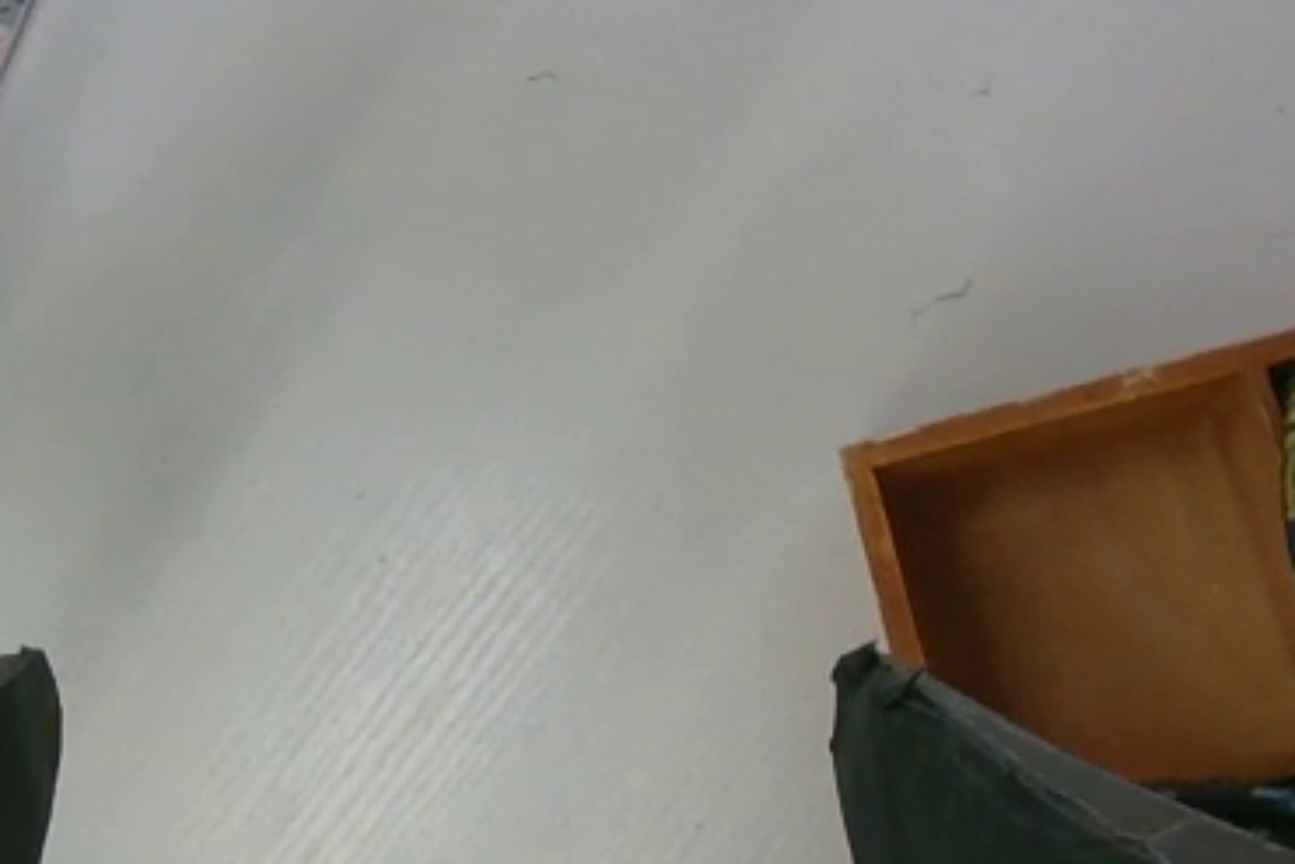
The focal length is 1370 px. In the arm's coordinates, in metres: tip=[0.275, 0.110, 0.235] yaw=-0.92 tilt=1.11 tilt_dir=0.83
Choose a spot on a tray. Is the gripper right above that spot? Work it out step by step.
Tray: at (1090, 585)
Where the gripper would land: (733, 739)
Offset right in the picture ≈ 0.089 m
Offset up in the picture ≈ 0.036 m
Picture right, in the arm's axes = (cos(yaw), sin(yaw)) = (cos(-0.92), sin(-0.92)) = (0.606, -0.796)
Picture up, in the arm's axes = (-sin(yaw), cos(yaw)) = (0.796, 0.606)
Move = offset right × picture right + offset up × picture up = 0.089 × (0.606, -0.796) + 0.036 × (0.796, 0.606) = (0.083, -0.049) m
Target = tip + move = (0.275, 0.110) + (0.083, -0.049) = (0.358, 0.061) m
Distance to move = √(0.083² + (-0.049)²) = 0.096 m
Lined up (within 0.02 m)? 0.096 ≥ 0.02, so no
